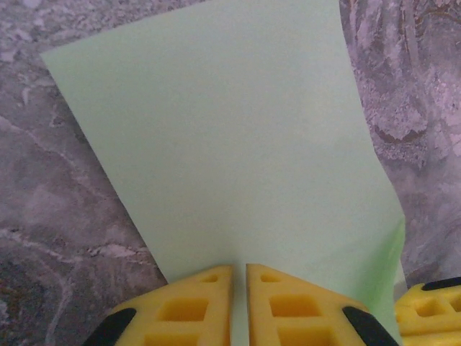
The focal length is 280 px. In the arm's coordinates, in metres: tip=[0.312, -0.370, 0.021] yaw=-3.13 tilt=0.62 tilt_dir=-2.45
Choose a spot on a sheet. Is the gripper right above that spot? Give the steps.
Sheet: pixel (230, 144)
Going straight down, the gripper lands at: (234, 276)
Offset right in the image ≈ -0.001 m
Offset up in the image ≈ 0.044 m
Image right, in the arm's axes = (cos(yaw), sin(yaw)) = (cos(-3.13), sin(-3.13)) = (-1.000, -0.012)
Image up, in the arm's axes = (-sin(yaw), cos(yaw)) = (0.012, -1.000)
Move = offset right × image right + offset up × image up = -0.001 × (-1.000, -0.012) + 0.044 × (0.012, -1.000) = (0.002, -0.044) m
Goal = tip + move = (0.312, -0.370) + (0.002, -0.044) = (0.314, -0.414) m
Length of the move = √(0.002² + (-0.044)²) = 0.044 m
Lined up (within 0.02 m)? 0.044 ≥ 0.02, so no
